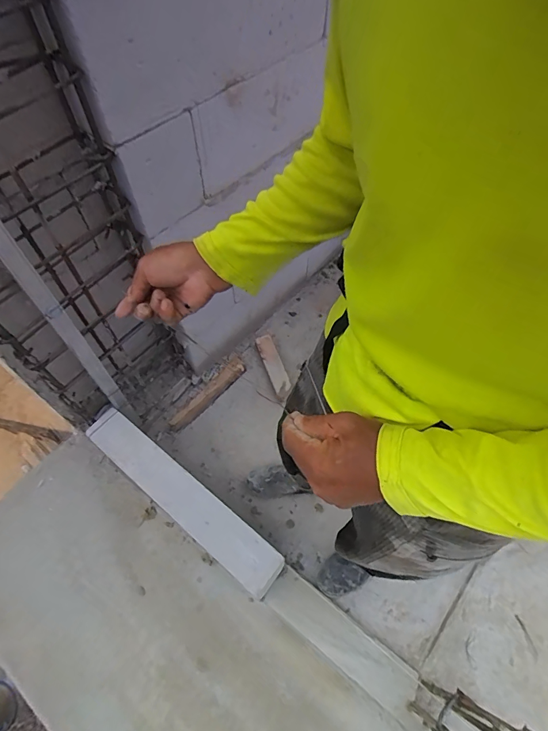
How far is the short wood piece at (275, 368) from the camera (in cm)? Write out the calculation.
Edges: (259, 336), (285, 400)
Actual size ≈ 24.0 cm
Apparent size = √((285 − 259)² + (400 − 336)²) = 69 px
Focal length ≈ 390 px
Depth = focal length × actual size / apparent size = 390 × 24.0 / 69 = 135.7 cm
